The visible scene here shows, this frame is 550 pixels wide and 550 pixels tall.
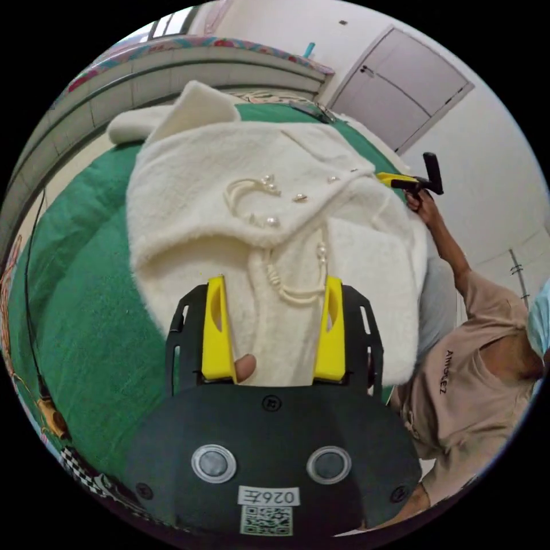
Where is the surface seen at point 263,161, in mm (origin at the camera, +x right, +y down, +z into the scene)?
(-22, -195, 223)

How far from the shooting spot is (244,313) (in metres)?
0.162

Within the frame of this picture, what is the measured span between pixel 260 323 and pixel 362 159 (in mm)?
532

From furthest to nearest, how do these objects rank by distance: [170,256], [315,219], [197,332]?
[315,219]
[170,256]
[197,332]

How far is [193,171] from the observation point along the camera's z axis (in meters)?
0.167

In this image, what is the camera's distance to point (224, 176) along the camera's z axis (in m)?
0.188

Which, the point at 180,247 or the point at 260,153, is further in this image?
the point at 260,153

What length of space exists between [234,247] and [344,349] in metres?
0.147

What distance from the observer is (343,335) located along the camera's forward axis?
0.256ft

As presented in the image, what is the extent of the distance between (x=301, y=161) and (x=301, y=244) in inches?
7.51

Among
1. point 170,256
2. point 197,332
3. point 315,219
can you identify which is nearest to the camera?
point 197,332

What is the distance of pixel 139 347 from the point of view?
124 millimetres

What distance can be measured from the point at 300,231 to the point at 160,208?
17.3cm

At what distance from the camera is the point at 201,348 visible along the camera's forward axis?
7.1 centimetres

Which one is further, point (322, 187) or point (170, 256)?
point (322, 187)

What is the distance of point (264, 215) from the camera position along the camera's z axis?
0.619ft

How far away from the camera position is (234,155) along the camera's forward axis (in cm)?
20.1

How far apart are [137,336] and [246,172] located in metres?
0.256

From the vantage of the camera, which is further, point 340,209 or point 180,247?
point 340,209

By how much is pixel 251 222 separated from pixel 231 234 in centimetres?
2.9

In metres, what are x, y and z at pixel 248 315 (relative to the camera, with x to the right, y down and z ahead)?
(-0.030, 0.036, 0.163)

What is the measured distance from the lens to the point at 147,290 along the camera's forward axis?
0.140 meters

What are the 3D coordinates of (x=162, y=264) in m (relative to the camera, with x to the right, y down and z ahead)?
(-0.123, -0.017, 0.146)
